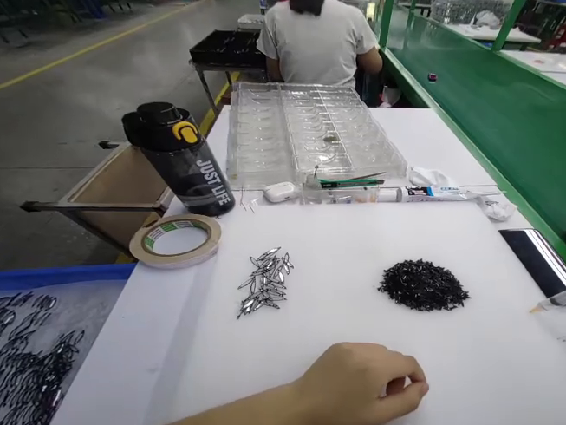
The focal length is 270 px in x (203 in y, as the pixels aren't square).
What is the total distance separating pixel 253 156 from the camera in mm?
564

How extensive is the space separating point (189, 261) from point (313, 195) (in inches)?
8.72

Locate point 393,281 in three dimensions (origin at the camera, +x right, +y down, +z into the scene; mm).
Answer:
(135, 114, 309)

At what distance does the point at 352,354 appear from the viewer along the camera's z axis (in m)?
0.214

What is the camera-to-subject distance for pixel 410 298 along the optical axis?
28.9 centimetres

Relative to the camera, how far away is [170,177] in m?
0.423

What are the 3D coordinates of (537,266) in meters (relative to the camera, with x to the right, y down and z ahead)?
(0.346, 0.098, 0.299)

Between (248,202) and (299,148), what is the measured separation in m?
0.201

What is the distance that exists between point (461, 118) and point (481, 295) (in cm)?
72.4

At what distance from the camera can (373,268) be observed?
336mm

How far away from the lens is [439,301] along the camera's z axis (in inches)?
11.00

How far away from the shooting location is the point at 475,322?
25.6 cm

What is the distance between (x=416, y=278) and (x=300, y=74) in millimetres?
1277

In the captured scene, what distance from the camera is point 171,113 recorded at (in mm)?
359

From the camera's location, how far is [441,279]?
29.8cm

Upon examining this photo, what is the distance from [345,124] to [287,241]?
44.9 centimetres

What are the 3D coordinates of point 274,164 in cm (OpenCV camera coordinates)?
(-1.1, -12.3, 56.4)
